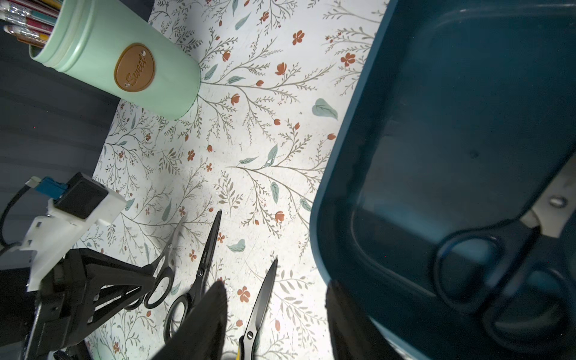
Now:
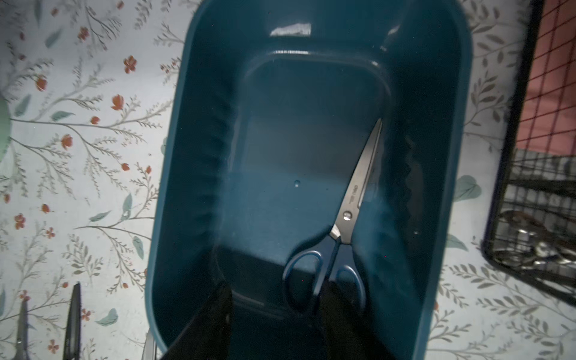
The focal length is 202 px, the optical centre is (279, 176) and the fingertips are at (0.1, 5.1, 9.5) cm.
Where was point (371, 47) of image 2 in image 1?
out of view
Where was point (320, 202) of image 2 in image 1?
[508, 181]
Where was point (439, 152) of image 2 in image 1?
out of view
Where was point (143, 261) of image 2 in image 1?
[277, 204]
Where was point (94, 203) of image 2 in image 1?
[245, 149]
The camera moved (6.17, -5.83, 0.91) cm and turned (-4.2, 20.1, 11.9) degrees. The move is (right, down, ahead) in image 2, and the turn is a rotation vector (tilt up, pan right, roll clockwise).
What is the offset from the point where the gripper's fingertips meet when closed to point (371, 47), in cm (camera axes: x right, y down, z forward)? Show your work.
Same point in image 1: out of view, so can't triangulate
Depth by eye ≈ 16.1 cm
Right of the camera ≈ 7.3 cm
Down from the camera ≈ -9.6 cm
From the fingertips = (right, down, depth) − fingertips = (7.3, -9.6, 16.1) − (0.1, 5.1, 9.5) = (7.2, -14.7, 6.6) cm
Between the fingers? no
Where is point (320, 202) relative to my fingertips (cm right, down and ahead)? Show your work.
Same point in image 1: (508, 181)
Lens distortion: small
Corrected for the turn = (508, 181) rotated by (4.2, -20.1, -11.9) degrees = (386, 137)
Parallax in x = 386 − 320 = 66 px
Pixels from centre = 386 − 279 = 107 px
Depth = (focal length × move right − pixels from centre × move ahead) / parallax = (202 × 6.17 − 107 × 0.91) / 66 = (1246.34 − 97.37) / 66 = 1148.97 / 66 = 17.4 cm
Right of the camera = (x − centre x) × depth / focal length = (320 − 279) × 17.4 / 202 = 3.5 cm
Down from the camera = (y − centre y) × depth / focal length = (202 − 176) × 17.4 / 202 = 2.2 cm
From the fingertips = (right, down, depth) − fingertips = (3.5, 2.2, 17.4) − (0.1, 5.1, 9.5) = (3.4, -2.9, 7.9) cm
Between the fingers? no
